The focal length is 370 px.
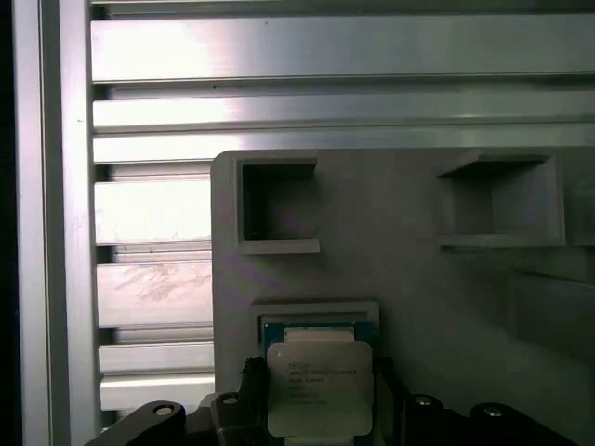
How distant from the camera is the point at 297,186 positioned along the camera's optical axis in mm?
176

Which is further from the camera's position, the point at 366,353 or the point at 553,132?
the point at 553,132

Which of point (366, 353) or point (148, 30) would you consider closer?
point (366, 353)

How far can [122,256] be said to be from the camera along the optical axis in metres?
0.181

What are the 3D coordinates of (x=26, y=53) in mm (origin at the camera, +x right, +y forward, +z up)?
(-132, 178, 85)

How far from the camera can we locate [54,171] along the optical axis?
0.585 ft

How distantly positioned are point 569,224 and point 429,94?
9.4cm

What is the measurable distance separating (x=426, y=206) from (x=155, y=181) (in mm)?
132

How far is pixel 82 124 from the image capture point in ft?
0.587

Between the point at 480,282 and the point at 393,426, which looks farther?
the point at 480,282

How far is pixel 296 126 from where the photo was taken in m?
0.182

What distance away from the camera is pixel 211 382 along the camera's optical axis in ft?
0.582

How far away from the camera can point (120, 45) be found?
18.0cm

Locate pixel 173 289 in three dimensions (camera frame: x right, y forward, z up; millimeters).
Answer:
(-60, 179, -30)

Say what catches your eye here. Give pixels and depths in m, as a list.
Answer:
- cpu [319, 386]: 0.147 m

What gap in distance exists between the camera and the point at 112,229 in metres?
0.179

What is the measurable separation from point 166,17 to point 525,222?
0.193 m

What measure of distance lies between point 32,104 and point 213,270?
12.1cm
